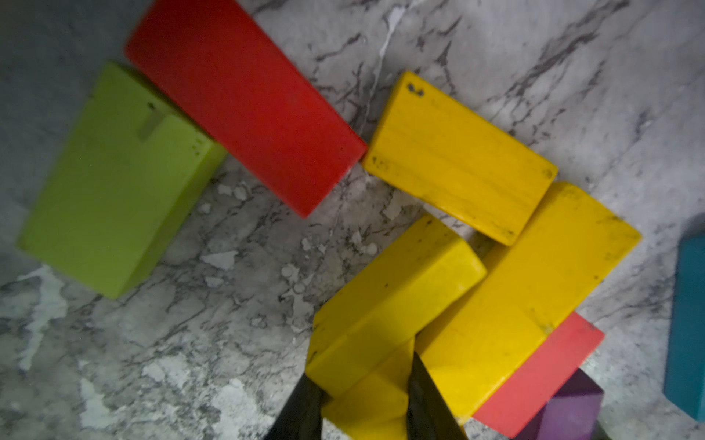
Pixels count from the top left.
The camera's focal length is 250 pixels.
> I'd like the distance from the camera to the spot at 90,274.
0.073 meters.
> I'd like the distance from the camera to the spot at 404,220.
0.092 meters.
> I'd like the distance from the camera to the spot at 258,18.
0.070 meters.
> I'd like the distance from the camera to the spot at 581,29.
0.079 meters.
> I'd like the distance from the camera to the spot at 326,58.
0.074 meters.
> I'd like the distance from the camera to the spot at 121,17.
0.068 meters.
